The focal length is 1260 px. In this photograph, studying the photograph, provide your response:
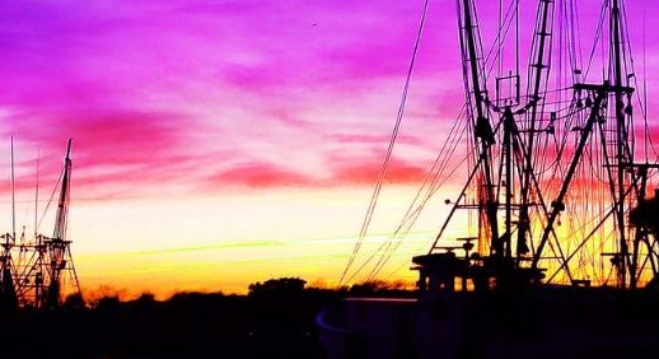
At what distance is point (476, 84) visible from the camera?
65.3 metres

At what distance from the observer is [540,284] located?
209 ft

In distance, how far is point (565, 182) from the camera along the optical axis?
67.3m

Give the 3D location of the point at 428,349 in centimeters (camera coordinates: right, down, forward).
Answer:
(470, 810, 6011)

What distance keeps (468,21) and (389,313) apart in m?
15.6

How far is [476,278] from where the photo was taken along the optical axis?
6151 centimetres

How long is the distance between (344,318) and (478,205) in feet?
36.8

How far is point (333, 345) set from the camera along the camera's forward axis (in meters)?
66.3

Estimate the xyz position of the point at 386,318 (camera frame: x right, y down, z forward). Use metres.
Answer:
(2.78, 6.84, 61.93)

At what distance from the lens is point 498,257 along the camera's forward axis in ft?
202

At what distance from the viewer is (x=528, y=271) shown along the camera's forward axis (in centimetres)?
6086

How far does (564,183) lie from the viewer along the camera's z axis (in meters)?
67.4

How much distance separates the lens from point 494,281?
62734 millimetres

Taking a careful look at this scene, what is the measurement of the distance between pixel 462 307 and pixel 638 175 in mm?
18824

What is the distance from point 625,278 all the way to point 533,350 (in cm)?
1537

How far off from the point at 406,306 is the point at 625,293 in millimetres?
11231

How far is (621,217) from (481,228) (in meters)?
7.92

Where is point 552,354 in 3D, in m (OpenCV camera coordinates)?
(9.83, 7.70, 55.53)
